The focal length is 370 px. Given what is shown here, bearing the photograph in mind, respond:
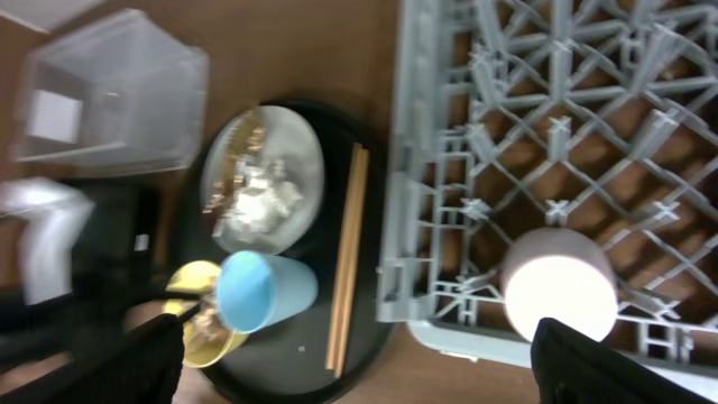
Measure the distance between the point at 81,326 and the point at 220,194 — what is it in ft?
0.76

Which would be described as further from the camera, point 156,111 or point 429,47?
point 156,111

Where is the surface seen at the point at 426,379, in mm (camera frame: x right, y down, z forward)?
(67, 169, 342)

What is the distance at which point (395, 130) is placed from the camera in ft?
0.91

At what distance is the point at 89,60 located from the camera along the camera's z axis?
60.7 centimetres

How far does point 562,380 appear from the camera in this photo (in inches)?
3.21

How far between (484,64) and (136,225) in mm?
508

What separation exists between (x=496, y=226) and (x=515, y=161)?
2.51 inches

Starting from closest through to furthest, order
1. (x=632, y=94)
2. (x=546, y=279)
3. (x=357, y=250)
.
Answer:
(x=546, y=279) → (x=632, y=94) → (x=357, y=250)

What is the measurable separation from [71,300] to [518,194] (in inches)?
13.91

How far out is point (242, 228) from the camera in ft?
1.41

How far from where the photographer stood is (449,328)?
1.014ft

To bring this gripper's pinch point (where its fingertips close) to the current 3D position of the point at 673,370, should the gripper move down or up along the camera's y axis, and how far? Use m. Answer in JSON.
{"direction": "down", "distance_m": 0.078}

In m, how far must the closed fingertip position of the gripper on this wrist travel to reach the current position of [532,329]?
0.16

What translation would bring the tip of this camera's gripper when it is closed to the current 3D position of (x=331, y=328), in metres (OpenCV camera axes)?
(-0.026, 0.103, 0.298)

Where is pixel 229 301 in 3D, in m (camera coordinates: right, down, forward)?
(-0.127, 0.101, 0.365)

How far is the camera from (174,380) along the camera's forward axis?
0.09m

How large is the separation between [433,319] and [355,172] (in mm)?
171

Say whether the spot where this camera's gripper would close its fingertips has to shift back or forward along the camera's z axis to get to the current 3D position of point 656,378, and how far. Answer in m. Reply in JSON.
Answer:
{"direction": "back", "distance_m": 0.031}

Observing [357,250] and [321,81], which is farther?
[321,81]

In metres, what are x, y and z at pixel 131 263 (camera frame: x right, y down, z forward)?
(-0.322, 0.090, 0.520)

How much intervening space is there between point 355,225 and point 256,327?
140 mm

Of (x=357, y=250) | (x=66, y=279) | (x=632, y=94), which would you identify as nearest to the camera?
(x=66, y=279)

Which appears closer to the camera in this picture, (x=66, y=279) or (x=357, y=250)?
(x=66, y=279)

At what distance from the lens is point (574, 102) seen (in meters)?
0.30

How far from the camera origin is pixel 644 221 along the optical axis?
23.3 centimetres

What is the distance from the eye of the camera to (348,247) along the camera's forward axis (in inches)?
15.36
